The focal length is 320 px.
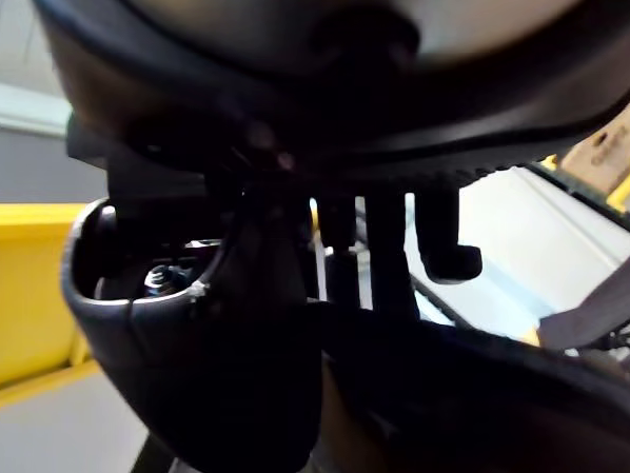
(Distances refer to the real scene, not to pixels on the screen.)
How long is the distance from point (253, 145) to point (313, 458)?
6.7 centimetres

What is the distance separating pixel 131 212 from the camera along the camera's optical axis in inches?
2.87

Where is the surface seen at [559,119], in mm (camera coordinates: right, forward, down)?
(48, 60, -23)

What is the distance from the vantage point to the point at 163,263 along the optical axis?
0.07m

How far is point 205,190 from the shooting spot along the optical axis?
6.9 cm

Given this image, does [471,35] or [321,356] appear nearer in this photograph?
[471,35]

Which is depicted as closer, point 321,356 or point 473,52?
point 473,52

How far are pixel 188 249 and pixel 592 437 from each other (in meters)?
0.08

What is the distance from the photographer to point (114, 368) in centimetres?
6.1

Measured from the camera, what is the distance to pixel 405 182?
0.07 m

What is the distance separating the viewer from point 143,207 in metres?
0.07

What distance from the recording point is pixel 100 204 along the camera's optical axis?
0.08 m

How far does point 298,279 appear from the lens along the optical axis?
0.07 metres

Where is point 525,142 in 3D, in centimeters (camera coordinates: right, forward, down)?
(4.2, 6.2, -1.9)

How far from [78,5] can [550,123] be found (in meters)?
0.08

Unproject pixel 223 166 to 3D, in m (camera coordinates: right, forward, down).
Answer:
(-0.017, 0.061, -0.013)

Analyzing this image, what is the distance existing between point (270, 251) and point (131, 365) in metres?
0.03

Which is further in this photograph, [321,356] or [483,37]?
[321,356]

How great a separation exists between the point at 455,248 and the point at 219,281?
101 millimetres

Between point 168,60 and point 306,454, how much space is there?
0.08 meters

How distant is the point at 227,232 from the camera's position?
6.5 cm
